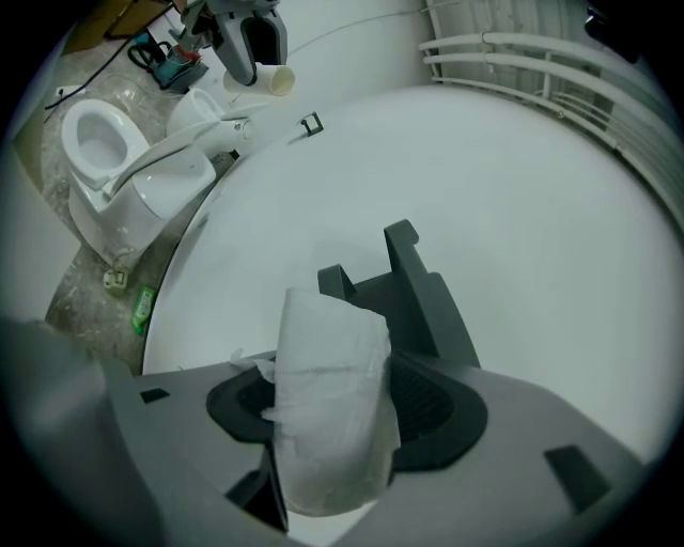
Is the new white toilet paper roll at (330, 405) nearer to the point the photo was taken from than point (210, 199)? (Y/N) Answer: Y.
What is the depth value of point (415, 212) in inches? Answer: 9.9 inches.
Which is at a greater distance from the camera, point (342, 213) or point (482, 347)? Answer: Point (342, 213).
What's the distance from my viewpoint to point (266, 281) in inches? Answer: 11.4 inches.
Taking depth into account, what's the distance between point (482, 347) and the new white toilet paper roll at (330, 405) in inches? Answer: 6.9 inches.
